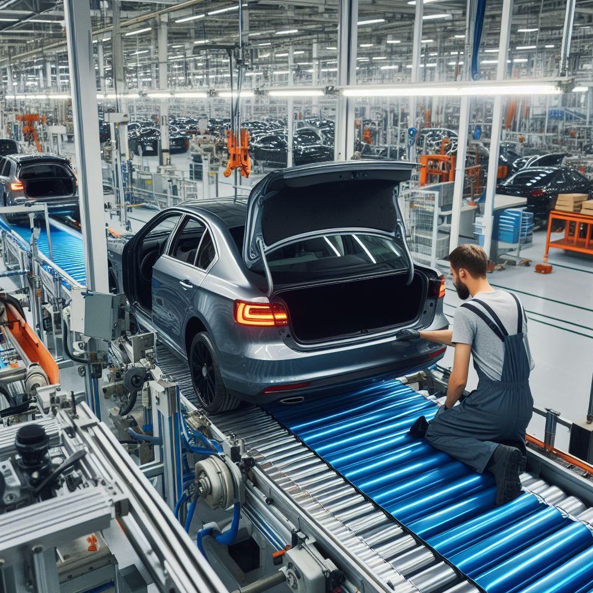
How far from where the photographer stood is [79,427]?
1.94 m

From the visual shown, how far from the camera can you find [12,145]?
58.8 feet

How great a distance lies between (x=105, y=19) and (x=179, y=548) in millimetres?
18292

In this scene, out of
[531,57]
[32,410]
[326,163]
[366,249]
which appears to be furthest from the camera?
[531,57]

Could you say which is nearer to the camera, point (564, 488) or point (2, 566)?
point (2, 566)

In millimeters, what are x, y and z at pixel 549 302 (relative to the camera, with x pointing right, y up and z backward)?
(3612, -90, -8953)

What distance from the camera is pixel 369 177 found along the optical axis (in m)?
3.82

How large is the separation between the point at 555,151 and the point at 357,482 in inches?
650

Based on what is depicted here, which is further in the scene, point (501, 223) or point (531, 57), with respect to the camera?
point (531, 57)

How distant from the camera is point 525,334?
133 inches

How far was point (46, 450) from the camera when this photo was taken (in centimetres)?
160

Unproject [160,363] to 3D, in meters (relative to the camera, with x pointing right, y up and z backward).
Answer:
(-1.15, -0.57, -5.32)

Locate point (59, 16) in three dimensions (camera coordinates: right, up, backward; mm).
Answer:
(-6726, 7961, -17781)

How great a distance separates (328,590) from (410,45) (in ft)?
69.9

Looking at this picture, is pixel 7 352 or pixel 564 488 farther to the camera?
pixel 7 352

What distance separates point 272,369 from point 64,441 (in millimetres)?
1931

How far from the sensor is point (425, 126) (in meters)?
20.0

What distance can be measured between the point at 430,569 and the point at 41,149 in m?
25.0

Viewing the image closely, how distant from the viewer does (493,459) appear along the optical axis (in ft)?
11.4

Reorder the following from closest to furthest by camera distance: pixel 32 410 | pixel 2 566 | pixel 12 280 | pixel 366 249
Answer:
pixel 2 566 < pixel 32 410 < pixel 366 249 < pixel 12 280

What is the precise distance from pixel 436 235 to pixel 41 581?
8727 millimetres

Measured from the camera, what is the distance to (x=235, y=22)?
66.2ft

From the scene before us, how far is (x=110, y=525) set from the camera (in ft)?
4.89
